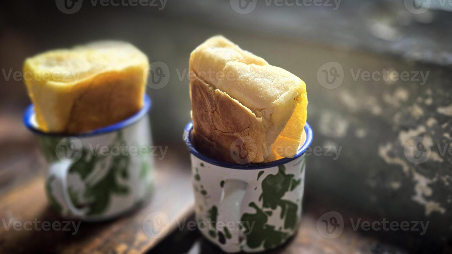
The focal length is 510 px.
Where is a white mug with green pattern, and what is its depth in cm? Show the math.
Location: (248, 198)
Edge pixels: (195, 201), (301, 196)
Apparent size = √((301 − 195)² + (201 − 196)²) = 106 px
Actual size ≈ 7.6 cm
Distance = focal length × actual size / apparent size = 510 × 7.6 / 106 = 36.6 cm
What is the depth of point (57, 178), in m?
0.389
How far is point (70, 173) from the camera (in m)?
0.400
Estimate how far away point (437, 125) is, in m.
0.394
